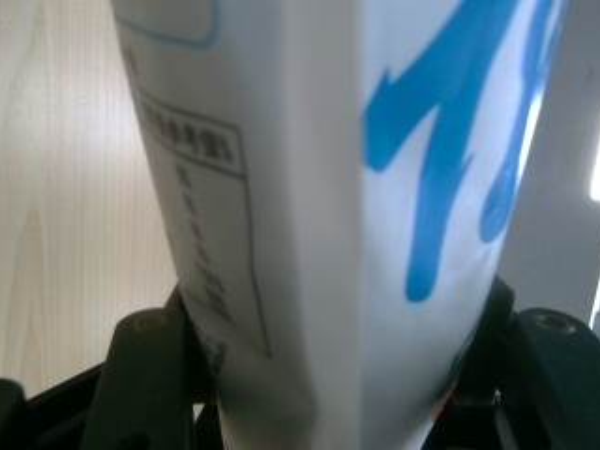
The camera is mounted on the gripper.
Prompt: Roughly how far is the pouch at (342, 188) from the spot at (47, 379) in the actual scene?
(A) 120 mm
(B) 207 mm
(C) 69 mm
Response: B

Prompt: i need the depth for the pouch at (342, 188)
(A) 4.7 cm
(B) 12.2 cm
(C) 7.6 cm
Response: A

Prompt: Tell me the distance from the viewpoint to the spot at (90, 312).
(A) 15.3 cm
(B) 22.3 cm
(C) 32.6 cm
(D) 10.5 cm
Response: B

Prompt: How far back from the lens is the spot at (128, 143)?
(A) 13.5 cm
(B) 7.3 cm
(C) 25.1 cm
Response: C

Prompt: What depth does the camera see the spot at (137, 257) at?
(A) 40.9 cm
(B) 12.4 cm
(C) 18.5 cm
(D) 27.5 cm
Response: D

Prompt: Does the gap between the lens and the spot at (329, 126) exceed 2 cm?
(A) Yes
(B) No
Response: A

